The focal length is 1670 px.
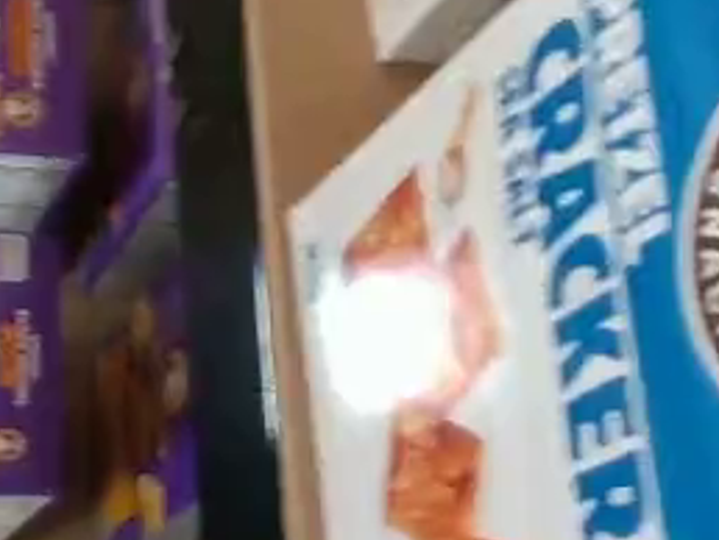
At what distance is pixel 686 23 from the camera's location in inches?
10.24

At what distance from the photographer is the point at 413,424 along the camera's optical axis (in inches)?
13.20

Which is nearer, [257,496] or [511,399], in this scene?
[511,399]

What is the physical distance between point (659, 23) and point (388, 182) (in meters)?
0.098

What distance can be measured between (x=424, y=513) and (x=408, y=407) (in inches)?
0.88

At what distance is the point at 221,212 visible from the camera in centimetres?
44.5

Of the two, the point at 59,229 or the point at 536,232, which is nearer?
the point at 536,232

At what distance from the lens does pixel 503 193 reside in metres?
0.307

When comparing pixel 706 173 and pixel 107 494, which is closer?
pixel 706 173

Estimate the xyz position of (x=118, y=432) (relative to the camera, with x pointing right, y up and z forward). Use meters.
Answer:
(-0.142, -0.096, 0.992)

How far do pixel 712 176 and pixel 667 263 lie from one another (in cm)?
1.6

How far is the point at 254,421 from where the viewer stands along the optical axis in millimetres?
412

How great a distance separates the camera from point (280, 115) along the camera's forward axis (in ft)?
1.359

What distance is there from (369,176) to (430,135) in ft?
0.097

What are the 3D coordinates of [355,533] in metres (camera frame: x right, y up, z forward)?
(-0.001, -0.057, 0.361)

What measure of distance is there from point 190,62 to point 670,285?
0.792ft

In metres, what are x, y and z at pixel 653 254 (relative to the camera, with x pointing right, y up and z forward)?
(0.047, 0.002, 0.264)

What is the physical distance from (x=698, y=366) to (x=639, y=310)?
0.018 metres

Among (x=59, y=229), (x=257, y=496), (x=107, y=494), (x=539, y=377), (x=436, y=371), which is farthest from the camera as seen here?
(x=59, y=229)

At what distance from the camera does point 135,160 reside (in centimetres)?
96.5

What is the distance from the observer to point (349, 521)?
364 mm

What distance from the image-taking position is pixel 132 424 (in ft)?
3.182

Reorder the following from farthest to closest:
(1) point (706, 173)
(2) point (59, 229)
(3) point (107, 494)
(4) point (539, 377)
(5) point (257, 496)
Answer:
(2) point (59, 229) > (3) point (107, 494) > (5) point (257, 496) > (4) point (539, 377) > (1) point (706, 173)
